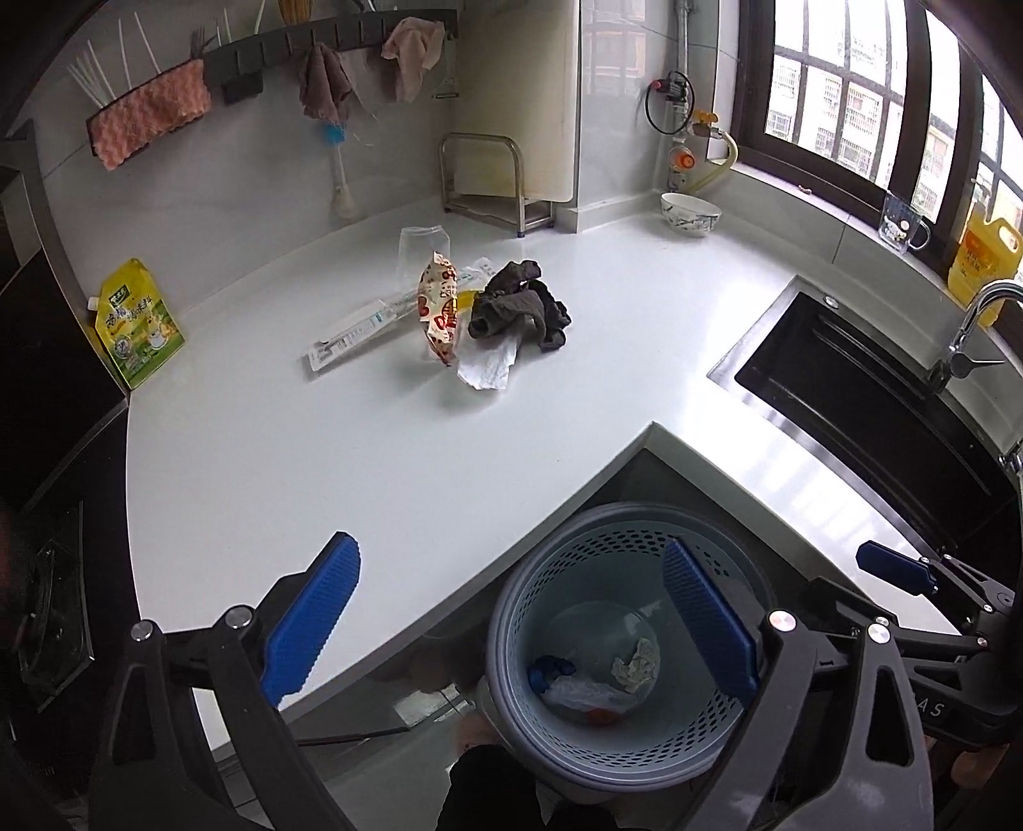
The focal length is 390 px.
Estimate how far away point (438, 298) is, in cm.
36.3
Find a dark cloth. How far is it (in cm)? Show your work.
Location: (516, 293)
Endpoints: (477, 294), (566, 311)
Apparent size = sqrt((566 - 477)^2 + (311 - 294)^2) = 91 px
True size ≈ 9.3 cm
Distance from the camera = focal length * true size / apparent size = 390 * 9.3 / 91 = 39.9 cm
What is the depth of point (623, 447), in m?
0.312
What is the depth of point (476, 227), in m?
0.618
